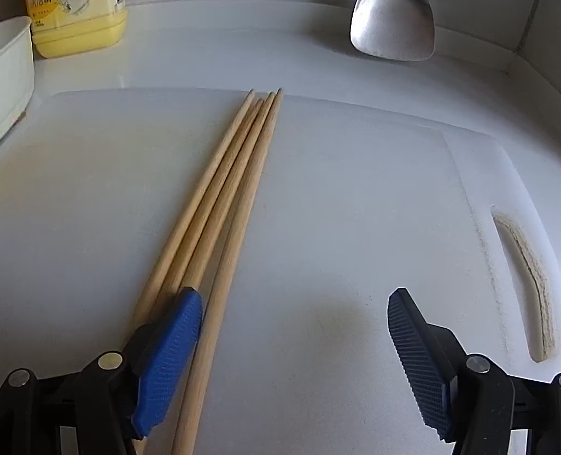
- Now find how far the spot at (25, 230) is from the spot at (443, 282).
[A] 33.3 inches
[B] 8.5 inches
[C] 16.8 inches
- B
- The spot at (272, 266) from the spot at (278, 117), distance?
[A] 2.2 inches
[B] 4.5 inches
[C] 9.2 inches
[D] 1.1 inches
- B
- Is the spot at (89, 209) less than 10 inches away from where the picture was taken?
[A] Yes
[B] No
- A
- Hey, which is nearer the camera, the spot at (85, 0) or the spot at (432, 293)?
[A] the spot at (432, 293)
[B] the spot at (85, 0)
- A
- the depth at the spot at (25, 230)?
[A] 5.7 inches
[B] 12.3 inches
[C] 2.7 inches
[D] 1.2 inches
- A
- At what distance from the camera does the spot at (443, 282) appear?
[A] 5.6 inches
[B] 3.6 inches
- A
